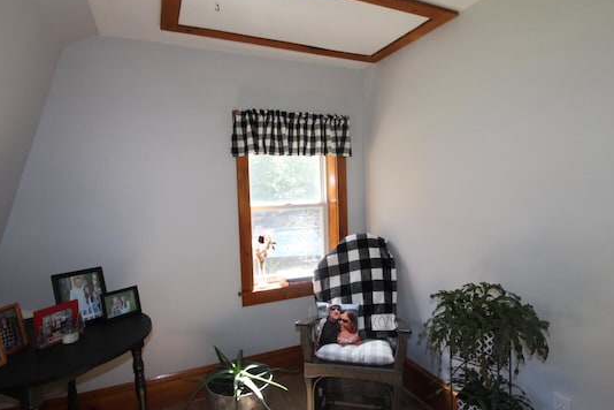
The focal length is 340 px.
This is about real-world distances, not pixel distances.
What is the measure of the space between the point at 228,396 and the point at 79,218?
1.35 meters

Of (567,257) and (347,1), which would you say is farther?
(347,1)

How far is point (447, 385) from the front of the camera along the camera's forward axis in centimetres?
203

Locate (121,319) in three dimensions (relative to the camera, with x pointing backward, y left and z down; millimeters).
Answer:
(-1804, 994, 614)

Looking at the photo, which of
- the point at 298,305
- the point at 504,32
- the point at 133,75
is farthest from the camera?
the point at 298,305

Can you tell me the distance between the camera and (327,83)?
2.67 metres

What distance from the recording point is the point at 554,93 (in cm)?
149

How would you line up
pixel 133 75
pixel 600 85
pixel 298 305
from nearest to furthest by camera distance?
pixel 600 85 < pixel 133 75 < pixel 298 305

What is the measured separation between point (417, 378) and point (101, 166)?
246cm

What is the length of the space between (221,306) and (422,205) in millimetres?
1543

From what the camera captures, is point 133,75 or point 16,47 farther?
point 133,75

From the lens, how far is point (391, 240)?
8.35ft

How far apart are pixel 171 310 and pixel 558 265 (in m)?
2.17

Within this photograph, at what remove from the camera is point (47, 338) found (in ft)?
4.87

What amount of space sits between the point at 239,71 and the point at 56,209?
142 centimetres

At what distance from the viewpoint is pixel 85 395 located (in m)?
2.03

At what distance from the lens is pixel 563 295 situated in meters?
1.48

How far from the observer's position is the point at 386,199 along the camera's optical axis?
2.58 m

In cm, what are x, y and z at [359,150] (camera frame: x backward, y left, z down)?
(-280, -43, -45)

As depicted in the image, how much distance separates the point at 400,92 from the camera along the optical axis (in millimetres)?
2392

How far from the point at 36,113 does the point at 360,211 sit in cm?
221

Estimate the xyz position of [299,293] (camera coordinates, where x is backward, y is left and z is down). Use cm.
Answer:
(-260, 6, 68)

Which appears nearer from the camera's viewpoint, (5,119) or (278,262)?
(5,119)
